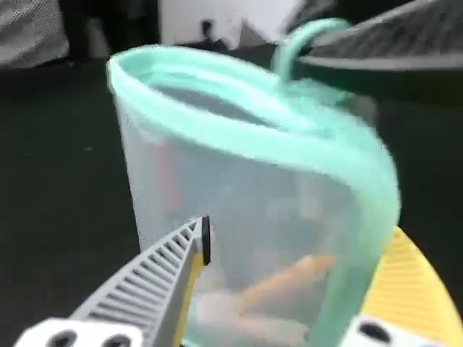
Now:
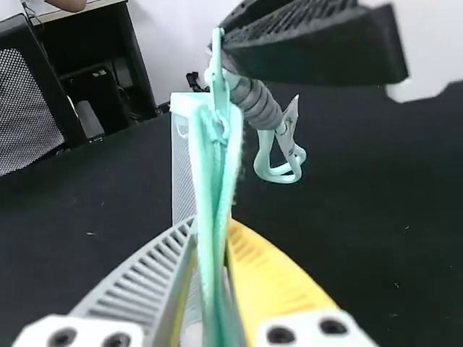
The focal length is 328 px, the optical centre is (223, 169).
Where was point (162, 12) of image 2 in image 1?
out of view
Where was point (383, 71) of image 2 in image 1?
moved
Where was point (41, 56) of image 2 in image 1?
out of view
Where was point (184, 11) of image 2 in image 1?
out of view
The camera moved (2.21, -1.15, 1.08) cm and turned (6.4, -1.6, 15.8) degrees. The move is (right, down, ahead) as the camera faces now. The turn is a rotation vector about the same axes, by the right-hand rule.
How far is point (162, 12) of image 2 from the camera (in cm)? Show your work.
Same point in image 1: out of view, so can't triangulate
Depth by eye ≈ 173.7 cm
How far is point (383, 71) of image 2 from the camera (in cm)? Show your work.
Same point in image 1: it moved, so can't triangulate
Depth by eye ≈ 8.7 cm
